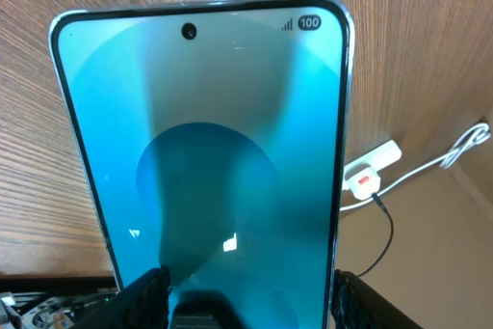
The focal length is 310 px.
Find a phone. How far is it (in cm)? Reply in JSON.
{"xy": [205, 86], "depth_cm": 7.4}
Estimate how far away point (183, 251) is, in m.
0.092
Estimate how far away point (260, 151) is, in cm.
8.0
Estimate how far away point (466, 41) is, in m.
0.349
